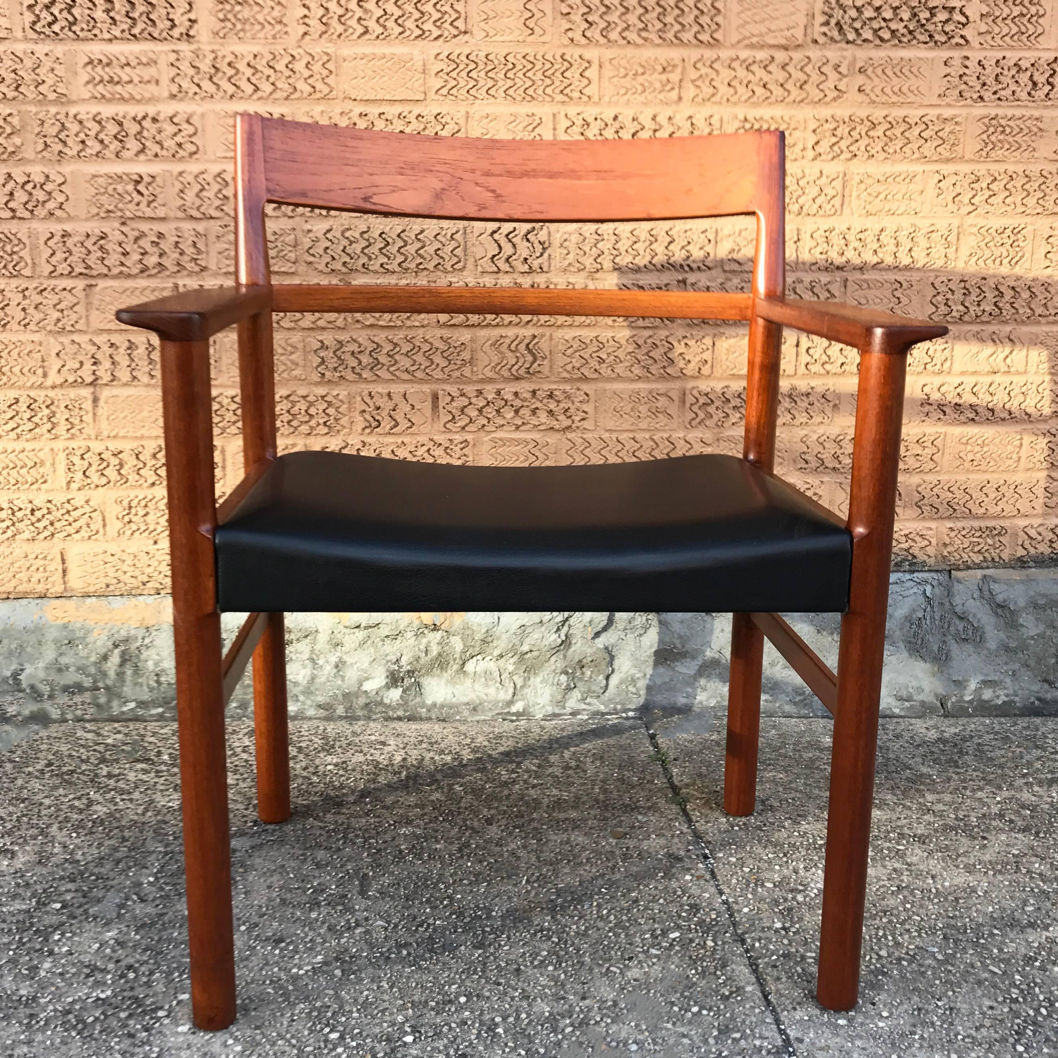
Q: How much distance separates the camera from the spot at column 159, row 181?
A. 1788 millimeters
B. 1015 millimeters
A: A
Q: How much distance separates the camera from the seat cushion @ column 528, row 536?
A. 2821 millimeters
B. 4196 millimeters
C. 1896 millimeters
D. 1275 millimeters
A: D
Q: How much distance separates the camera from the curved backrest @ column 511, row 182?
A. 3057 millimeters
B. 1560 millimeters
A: B
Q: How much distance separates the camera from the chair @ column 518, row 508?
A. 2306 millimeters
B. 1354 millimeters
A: B
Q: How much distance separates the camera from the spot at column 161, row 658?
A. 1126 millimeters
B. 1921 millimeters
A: B
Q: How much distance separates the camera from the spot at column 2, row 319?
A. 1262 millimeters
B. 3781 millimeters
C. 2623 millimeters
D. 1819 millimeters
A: D
